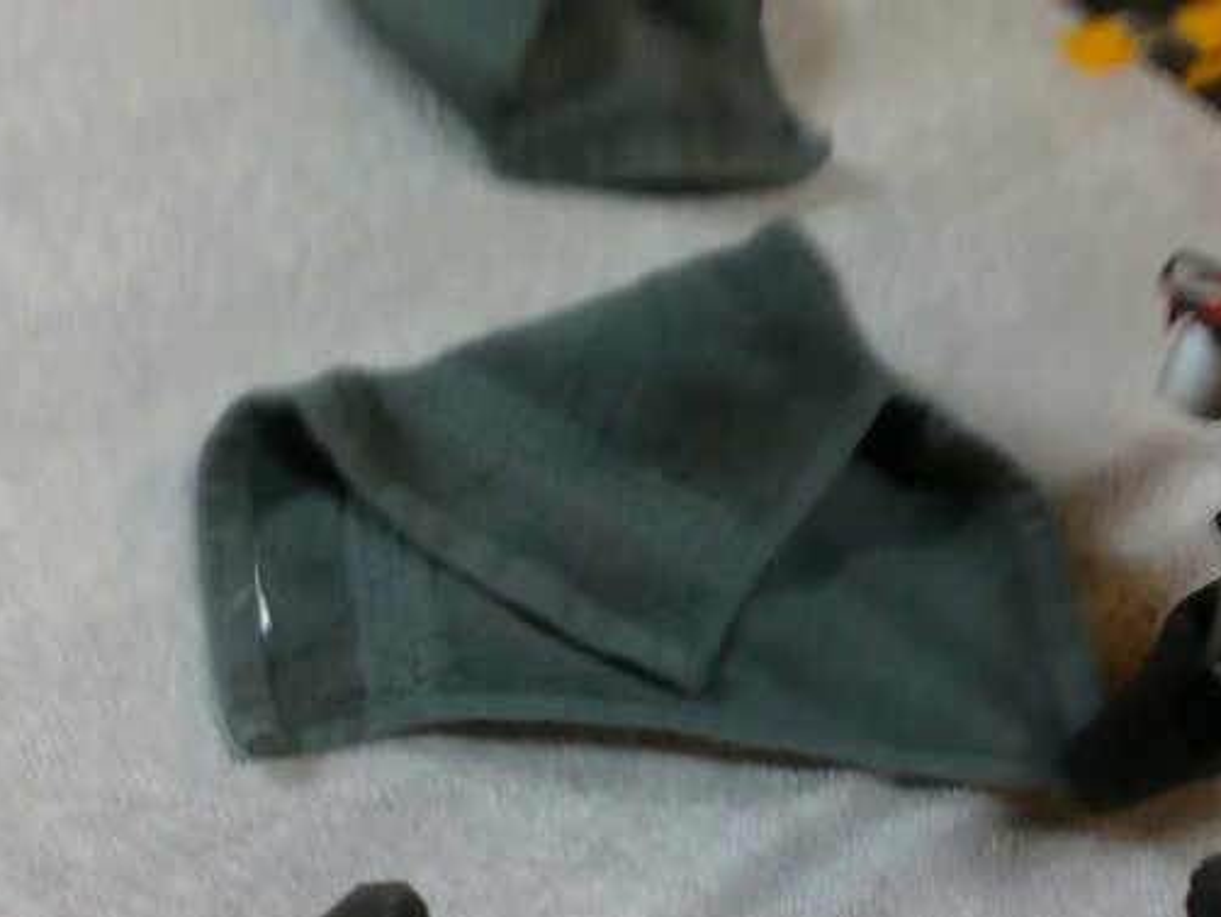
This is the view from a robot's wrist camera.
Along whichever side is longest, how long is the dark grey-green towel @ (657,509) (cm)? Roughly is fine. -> 28 centimetres
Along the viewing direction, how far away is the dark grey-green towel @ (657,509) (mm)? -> 469 millimetres
